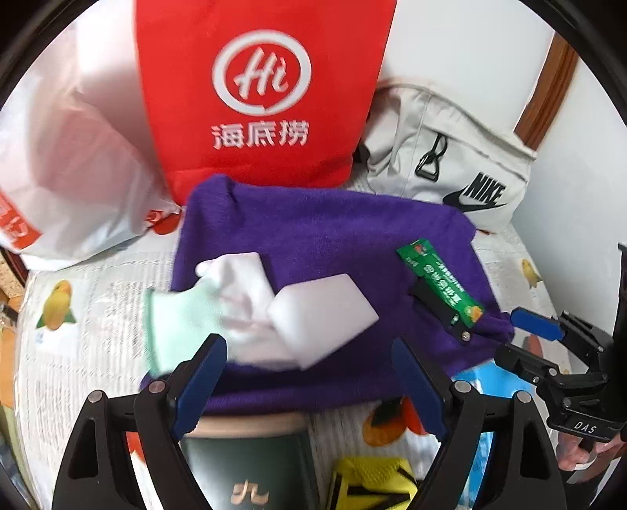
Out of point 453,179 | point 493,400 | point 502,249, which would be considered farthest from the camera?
point 502,249

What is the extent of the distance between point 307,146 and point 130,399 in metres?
0.257

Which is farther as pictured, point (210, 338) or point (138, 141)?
point (138, 141)

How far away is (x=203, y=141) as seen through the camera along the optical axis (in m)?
0.198

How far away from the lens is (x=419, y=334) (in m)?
0.215

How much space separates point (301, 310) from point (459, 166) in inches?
10.64

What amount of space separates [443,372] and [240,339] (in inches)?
4.78

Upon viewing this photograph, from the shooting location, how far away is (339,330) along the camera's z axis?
163 mm

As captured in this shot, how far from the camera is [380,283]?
241 millimetres

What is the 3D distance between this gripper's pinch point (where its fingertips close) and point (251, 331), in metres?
0.046

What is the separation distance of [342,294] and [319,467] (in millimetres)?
147

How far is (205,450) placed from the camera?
98 millimetres

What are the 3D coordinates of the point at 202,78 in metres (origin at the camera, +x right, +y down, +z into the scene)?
(-0.091, -0.166, 0.140)

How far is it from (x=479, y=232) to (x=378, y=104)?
270 millimetres

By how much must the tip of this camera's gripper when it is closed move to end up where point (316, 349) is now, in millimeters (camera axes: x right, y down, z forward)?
(5, 16, 23)

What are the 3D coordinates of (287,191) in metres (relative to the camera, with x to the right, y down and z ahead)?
(-0.024, -0.086, 0.245)

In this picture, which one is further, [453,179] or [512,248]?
[512,248]

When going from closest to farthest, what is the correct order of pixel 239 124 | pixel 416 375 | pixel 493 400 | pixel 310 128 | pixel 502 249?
pixel 493 400, pixel 416 375, pixel 239 124, pixel 310 128, pixel 502 249

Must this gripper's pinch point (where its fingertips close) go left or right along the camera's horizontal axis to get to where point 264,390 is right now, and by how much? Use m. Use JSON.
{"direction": "left", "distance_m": 0.030}

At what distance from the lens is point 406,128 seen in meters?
0.235

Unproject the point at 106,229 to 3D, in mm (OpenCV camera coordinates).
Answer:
(-211, -45, 180)

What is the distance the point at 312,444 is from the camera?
15.9cm

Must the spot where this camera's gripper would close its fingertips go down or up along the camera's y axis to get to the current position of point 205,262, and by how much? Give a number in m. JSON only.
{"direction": "up", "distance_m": 0.044}

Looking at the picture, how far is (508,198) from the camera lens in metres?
0.282

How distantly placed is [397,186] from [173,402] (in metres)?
0.311

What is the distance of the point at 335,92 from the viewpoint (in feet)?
0.597

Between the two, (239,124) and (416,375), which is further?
(239,124)
